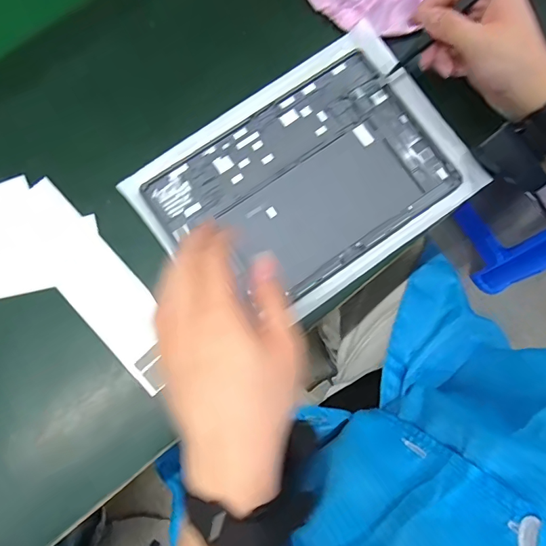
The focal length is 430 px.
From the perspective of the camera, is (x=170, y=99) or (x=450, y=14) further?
(x=170, y=99)

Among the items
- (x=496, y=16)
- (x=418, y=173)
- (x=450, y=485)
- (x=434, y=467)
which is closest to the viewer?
(x=450, y=485)

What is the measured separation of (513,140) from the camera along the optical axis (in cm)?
37.2

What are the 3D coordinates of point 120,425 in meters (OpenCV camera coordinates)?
(-0.131, 0.132, 0.371)

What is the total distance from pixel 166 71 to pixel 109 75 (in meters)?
0.057

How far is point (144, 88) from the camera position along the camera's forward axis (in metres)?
0.443

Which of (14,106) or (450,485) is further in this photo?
(14,106)

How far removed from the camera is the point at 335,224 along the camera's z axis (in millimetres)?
401

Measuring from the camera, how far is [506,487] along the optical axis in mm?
217

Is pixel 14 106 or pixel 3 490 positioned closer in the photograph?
pixel 3 490

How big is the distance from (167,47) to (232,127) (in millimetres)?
118

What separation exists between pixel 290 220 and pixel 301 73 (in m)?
0.151

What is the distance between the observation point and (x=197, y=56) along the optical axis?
1.454 feet

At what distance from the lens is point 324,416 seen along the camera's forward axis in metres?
0.473

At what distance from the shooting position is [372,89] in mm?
417

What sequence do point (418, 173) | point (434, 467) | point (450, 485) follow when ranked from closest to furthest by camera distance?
point (450, 485)
point (434, 467)
point (418, 173)

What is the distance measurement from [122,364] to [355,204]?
0.843 feet

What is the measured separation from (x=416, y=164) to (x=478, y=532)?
309 mm

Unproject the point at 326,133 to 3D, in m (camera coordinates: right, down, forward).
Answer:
(0.052, -0.134, 0.415)

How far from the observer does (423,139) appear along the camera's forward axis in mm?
415

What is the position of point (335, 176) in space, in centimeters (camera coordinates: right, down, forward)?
(6.0, -9.2, 40.9)

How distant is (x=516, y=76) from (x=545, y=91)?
0.027 meters

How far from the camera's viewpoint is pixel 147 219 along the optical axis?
1.291 feet
